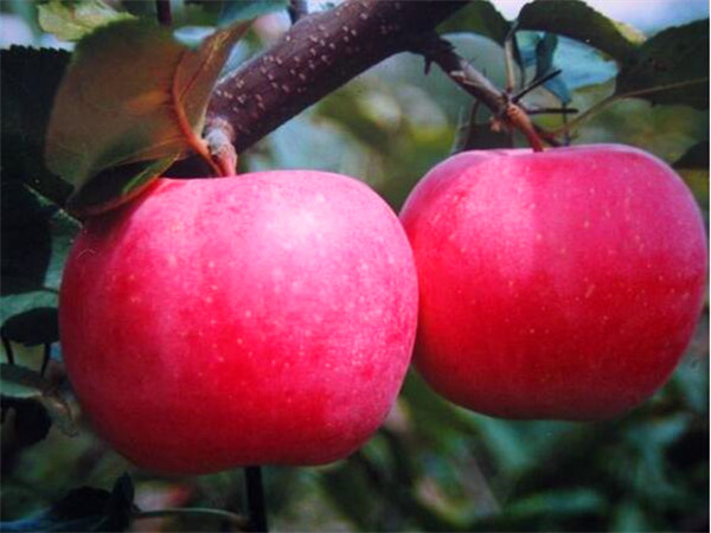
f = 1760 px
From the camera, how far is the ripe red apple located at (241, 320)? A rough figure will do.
About 16 inches.
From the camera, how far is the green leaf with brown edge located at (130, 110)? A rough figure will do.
About 16 inches.
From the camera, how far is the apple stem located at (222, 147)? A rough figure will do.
About 17 inches.
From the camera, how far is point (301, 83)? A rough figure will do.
About 18 inches.
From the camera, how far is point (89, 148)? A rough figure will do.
About 16 inches.
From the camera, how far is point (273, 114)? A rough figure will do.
About 18 inches.
